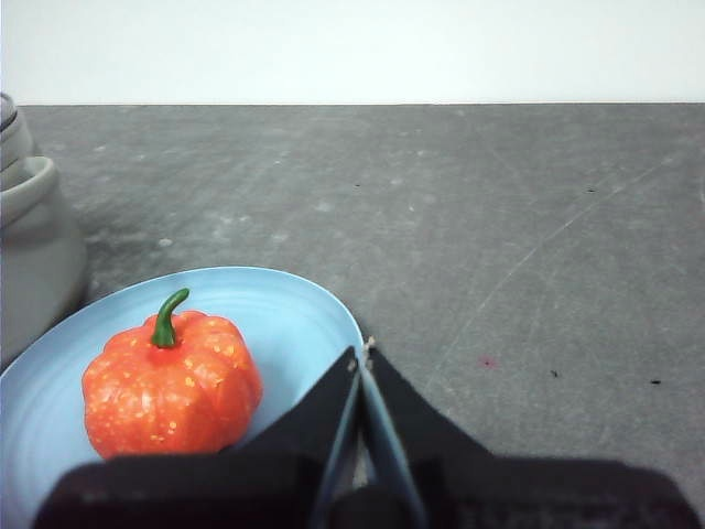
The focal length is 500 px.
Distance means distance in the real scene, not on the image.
Question: From the point at [257, 288], how far is the point at [610, 234]? Reply in plain English.
Answer: Straight line: 27.9cm.

Question: Estimate the camera's range to the point at [427, 463]. Reply in plain English.
Answer: 6.6cm.

Question: Checking: how far is the point at [548, 386] from my camera right now? Reply in plain English.
Answer: It's about 27.4cm away.

Question: Estimate how far from the lens the point at [543, 61] is. Reply in plain English.
Answer: About 67.2cm.

Question: How much farther from the camera is the point at [105, 303] than the point at [684, 455]? Reply in plain English.
Answer: About 8.9cm further away.

Question: The point at [257, 288] nearer to the lens than the point at [610, 234]?
Answer: Yes.

